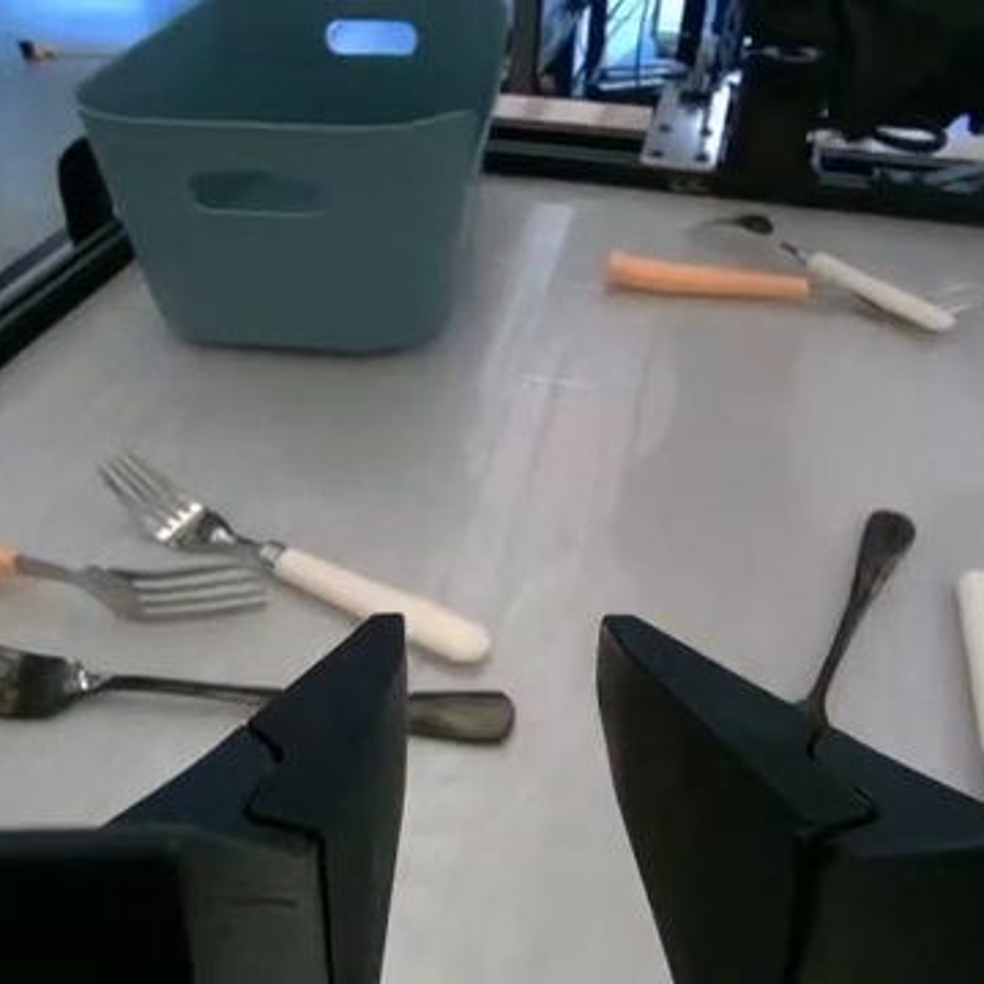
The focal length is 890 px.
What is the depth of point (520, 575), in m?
0.346
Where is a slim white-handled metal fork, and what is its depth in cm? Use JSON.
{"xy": [179, 520], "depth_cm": 35.3}
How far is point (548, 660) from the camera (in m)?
0.315
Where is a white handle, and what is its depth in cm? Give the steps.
Location: (452, 638)
Edge pixels: (282, 554), (488, 655)
Span in pixels = sqrt((488 - 282)^2 + (655 - 554)^2) = 229 px
Physical span ≈ 8.8 cm
Distance from the camera = focal length * physical span / span in pixels = 890 * 8.8 / 229 = 34.2 cm
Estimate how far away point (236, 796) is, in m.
0.063
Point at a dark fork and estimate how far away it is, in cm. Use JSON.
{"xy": [4, 681], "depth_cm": 29.3}
